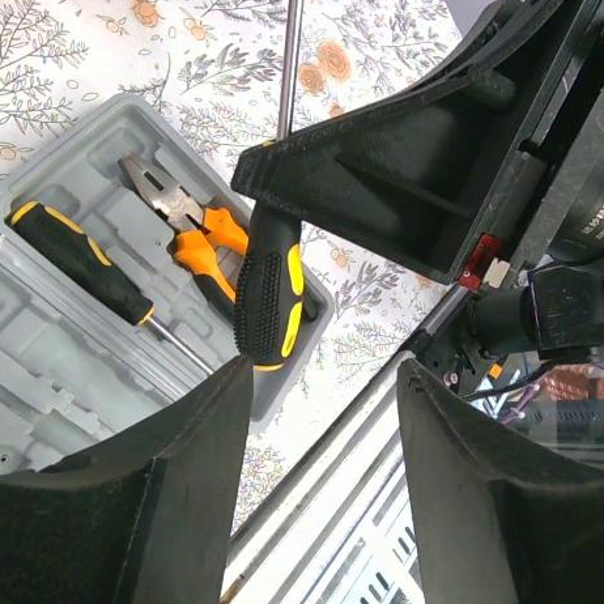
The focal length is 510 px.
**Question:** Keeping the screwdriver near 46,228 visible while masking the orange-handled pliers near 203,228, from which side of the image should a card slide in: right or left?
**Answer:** Right.

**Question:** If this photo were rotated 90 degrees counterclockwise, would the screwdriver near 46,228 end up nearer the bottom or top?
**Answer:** Bottom.

